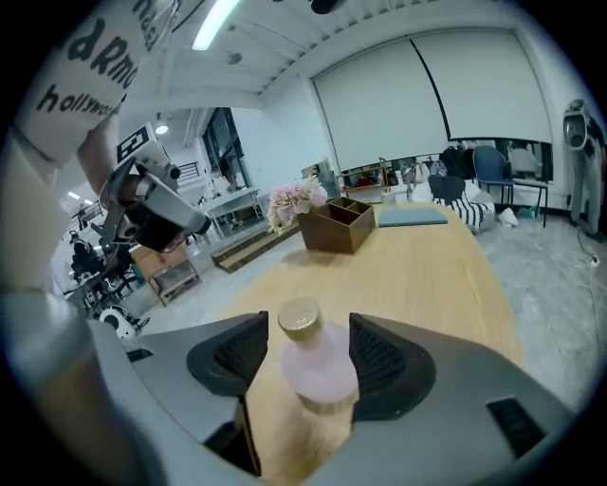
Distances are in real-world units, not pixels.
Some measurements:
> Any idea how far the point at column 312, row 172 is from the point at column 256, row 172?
186.3 cm
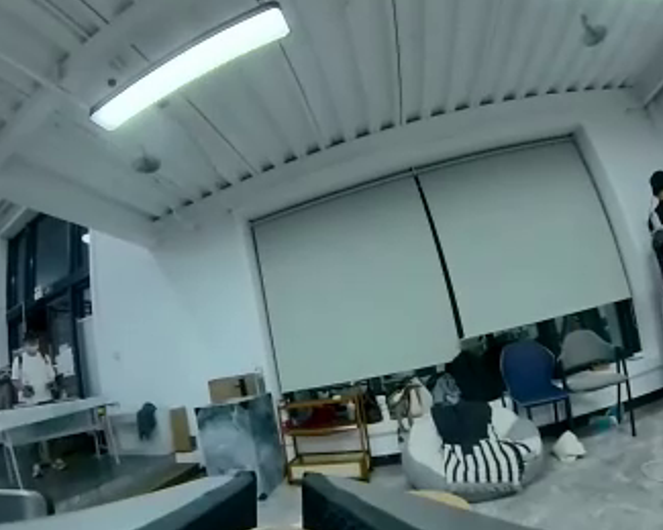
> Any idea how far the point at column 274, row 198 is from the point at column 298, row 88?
114.4 cm
